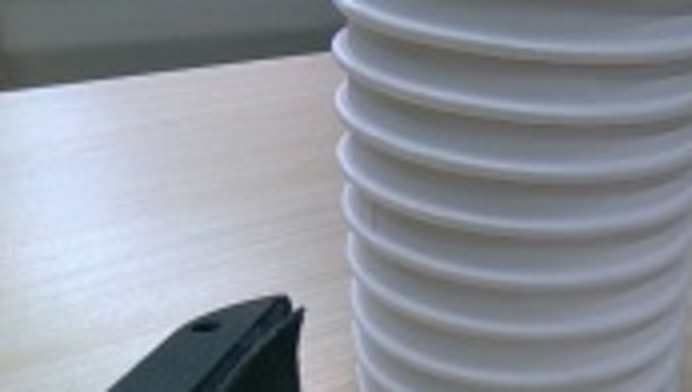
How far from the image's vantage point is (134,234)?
0.328 m

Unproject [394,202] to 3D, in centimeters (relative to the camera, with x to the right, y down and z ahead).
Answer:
(1.0, 0.1, 18.4)

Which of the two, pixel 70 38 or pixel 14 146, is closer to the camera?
pixel 14 146

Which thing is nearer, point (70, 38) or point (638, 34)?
point (638, 34)

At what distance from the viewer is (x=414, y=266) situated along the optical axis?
0.186 meters

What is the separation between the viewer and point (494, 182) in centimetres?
17.2

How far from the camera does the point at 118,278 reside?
295mm

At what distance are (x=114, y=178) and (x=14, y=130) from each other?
86 millimetres

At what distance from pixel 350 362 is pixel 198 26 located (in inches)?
59.93

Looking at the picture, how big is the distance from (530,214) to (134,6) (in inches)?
61.03

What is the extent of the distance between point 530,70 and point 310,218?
183 mm

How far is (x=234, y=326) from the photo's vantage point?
0.310ft

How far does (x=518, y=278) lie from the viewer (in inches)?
6.87

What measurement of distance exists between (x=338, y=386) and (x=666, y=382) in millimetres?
86

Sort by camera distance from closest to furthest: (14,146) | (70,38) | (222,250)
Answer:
(222,250)
(14,146)
(70,38)

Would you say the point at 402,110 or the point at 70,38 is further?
the point at 70,38

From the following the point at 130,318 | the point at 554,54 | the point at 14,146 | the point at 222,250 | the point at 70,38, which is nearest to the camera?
the point at 554,54

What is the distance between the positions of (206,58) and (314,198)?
1420 mm

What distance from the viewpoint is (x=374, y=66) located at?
0.180m

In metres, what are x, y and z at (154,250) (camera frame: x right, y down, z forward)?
(-0.062, 0.019, 0.313)

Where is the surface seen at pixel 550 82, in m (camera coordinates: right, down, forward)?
(0.038, -0.022, 0.161)

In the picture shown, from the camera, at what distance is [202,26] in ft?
5.591

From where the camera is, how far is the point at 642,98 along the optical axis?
165 mm
